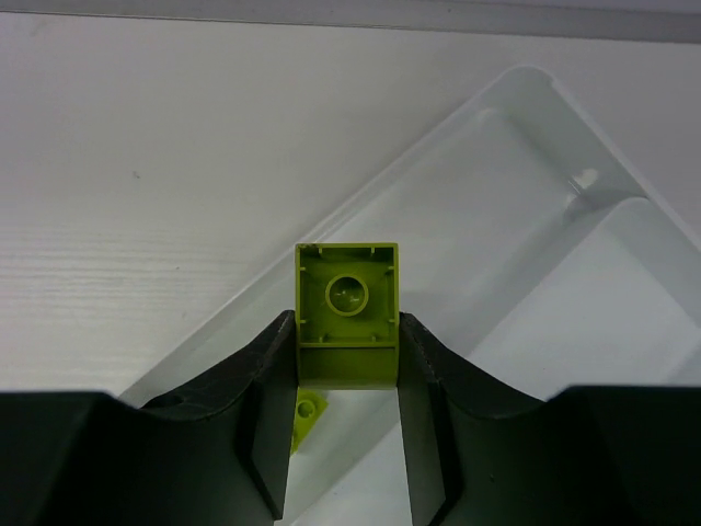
[request] Determine the distance from the spot at pixel 636,41 to the spot at pixel 59,242.
A. 0.034 meters B. 0.358 meters C. 0.163 meters D. 0.074 meters
[reply] B
[request] Determine the distance from the spot at pixel 47,103 to the spot at pixel 133,400.
A. 0.533 meters B. 0.970 meters C. 0.293 meters D. 0.161 meters
[reply] D
[request] Determine the distance from the spot at pixel 30,136 to the spot at pixel 280,296.
A. 0.017 meters B. 0.075 meters C. 0.036 meters D. 0.155 meters
[reply] D
[request] camera distance: the spot at pixel 30,136 less than the spot at pixel 636,41?
A. No B. Yes
[reply] B
[request] Give me the depth of the spot at pixel 47,103.
A. 0.225 meters B. 0.394 meters
[reply] A
[request] the depth at the spot at pixel 133,400?
A. 0.206 meters B. 0.382 meters C. 0.111 meters D. 0.709 meters
[reply] A
[request] camera to the spot at pixel 280,296 distance pls
A. 0.219 meters B. 0.156 meters
[reply] A
[request] Less than 0.094 meters between the lens and the spot at pixel 59,242?
A. No B. Yes
[reply] A
